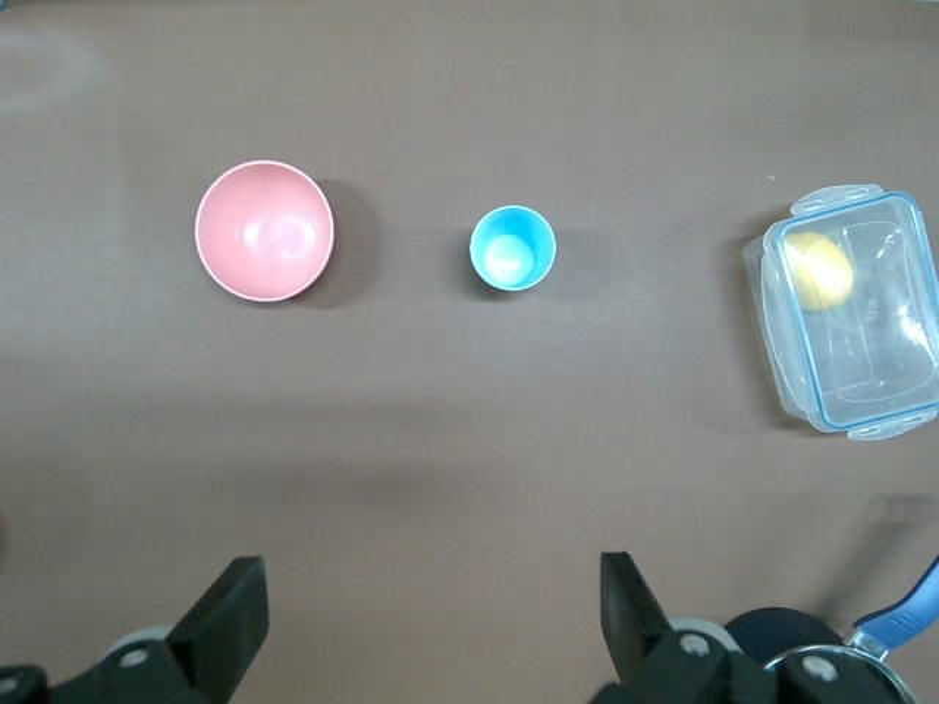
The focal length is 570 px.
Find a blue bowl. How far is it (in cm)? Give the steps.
Position in the image: (514, 245)
Endpoints: (470, 248), (555, 248)
Size in pixels = 555 − 470 = 85 px
Actual size ≈ 8.1 cm
Distance = focal length × actual size / size in pixels = 570 × 8.1 / 85 = 54.3 cm
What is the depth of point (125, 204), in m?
0.60
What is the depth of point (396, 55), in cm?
58.4
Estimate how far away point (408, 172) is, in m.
0.59
